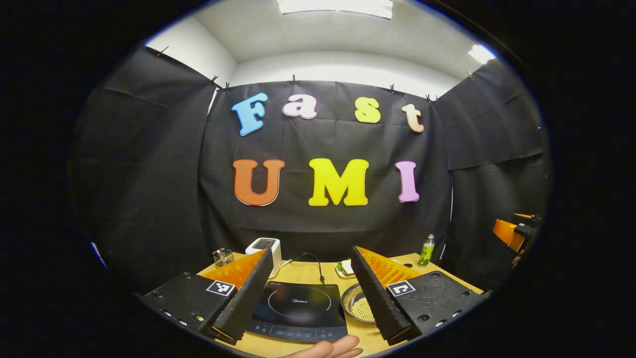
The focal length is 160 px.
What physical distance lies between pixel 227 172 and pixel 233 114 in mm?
451

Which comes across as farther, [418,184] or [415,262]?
[418,184]

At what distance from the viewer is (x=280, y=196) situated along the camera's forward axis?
2.748 feet

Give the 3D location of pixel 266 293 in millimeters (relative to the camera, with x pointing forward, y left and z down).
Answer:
(373, 162, 416)

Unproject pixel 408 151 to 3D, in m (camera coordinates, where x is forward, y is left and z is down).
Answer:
(0.870, -0.584, -0.209)

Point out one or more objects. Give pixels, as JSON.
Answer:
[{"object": "light wooden table", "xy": [367, 335]}, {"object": "induction cooktop", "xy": [298, 305]}]

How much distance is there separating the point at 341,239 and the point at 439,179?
780mm

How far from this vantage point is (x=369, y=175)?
0.855m

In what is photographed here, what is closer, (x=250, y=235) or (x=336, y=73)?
(x=250, y=235)

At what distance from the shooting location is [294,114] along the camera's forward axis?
88.2 centimetres

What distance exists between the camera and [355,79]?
1.057 meters

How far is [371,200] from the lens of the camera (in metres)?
0.838

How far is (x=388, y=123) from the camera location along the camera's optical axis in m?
0.898

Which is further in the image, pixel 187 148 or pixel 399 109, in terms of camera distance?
pixel 399 109

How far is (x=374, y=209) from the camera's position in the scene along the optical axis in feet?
2.725

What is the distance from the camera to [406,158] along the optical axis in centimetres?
86.3

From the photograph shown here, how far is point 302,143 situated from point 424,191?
81.7cm

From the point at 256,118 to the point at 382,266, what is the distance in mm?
1024
